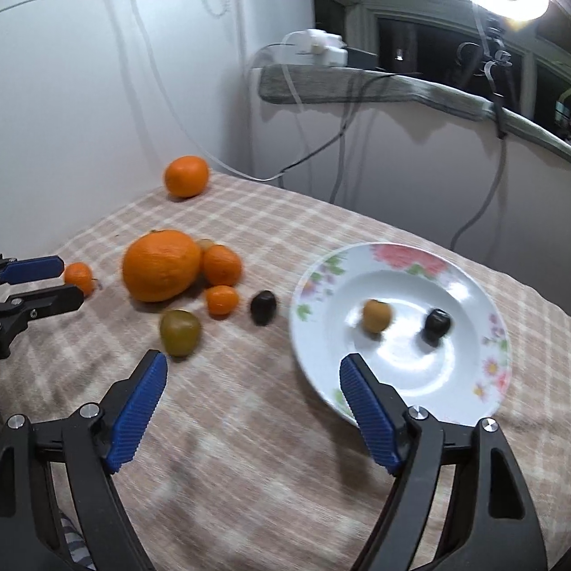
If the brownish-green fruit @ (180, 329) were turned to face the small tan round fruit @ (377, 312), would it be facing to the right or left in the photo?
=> Right
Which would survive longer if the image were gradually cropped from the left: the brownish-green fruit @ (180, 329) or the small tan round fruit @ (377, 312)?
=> The small tan round fruit
